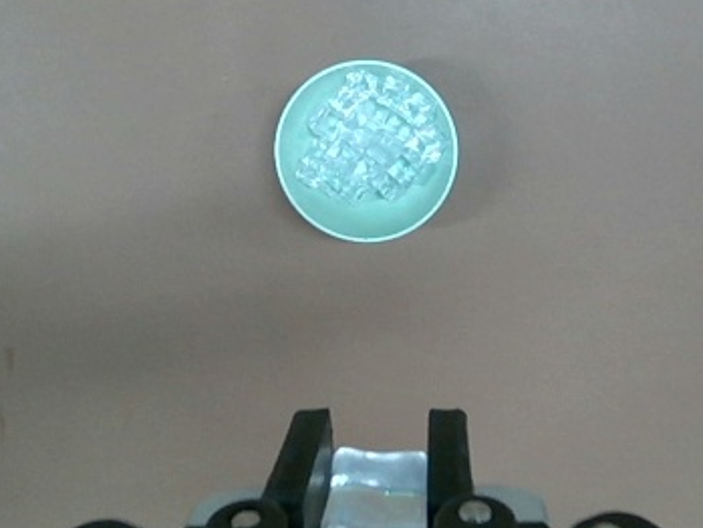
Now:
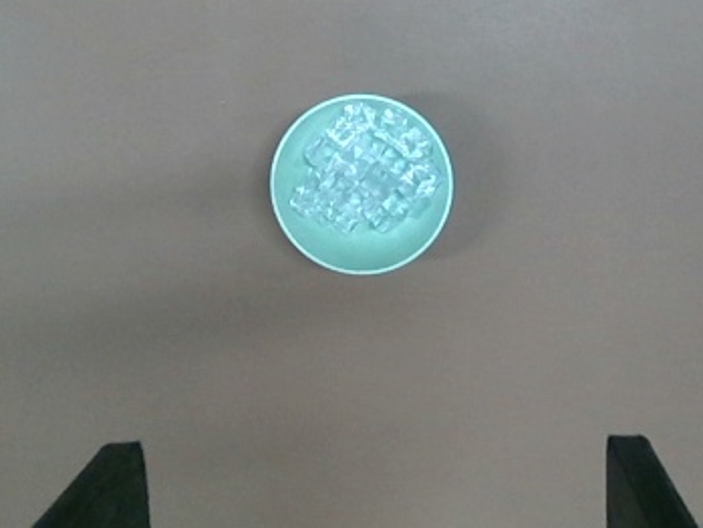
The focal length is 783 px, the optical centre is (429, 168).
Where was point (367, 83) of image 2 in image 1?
[368, 50]
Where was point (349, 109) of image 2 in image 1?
[351, 77]
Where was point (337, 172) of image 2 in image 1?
[341, 141]
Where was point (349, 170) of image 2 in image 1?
[353, 138]
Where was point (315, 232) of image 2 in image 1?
[322, 202]
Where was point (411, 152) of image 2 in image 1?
[415, 117]
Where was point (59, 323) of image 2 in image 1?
[73, 305]
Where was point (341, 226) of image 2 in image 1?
[348, 196]
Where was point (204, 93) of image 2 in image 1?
[206, 69]
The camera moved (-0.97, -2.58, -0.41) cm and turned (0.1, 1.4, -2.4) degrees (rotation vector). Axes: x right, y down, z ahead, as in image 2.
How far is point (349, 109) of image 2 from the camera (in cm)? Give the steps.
Same point in image 1: (351, 77)
Lens distortion: small
Corrected for the turn = (351, 77) rotated by (-0.1, -1.4, 2.4) degrees = (336, 75)
Disparity in y = 75 − 109 = -34 px
Pixels from centre = 75 − 168 = -93 px
Depth = (focal length × move down − pixels from centre × move ahead) / disparity = (783 × (-2.58) − (-93) × (-0.41)) / (-34) = (-2020.14 − 38.13) / (-34) = -2058.27 / (-34) = 60.5 cm
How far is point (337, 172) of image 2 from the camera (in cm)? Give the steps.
Same point in image 1: (341, 141)
Lens distortion: small
Corrected for the turn = (341, 141) rotated by (-0.1, -1.4, 2.4) degrees = (323, 138)
Disparity in y = 138 − 172 = -34 px
Pixels from centre = 138 − 168 = -30 px
Depth = (focal length × move down − pixels from centre × move ahead) / disparity = (783 × (-2.58) − (-30) × (-0.41)) / (-34) = (-2020.14 − 12.3) / (-34) = -2032.44 / (-34) = 59.8 cm
